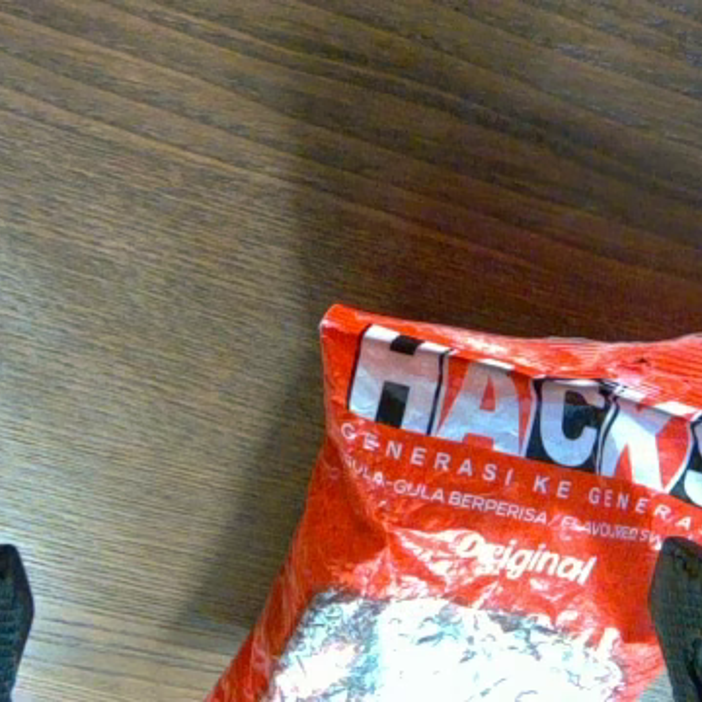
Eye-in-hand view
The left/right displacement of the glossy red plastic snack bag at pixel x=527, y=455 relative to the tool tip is four centimetres to the right.
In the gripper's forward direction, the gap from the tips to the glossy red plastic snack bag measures three centimetres.
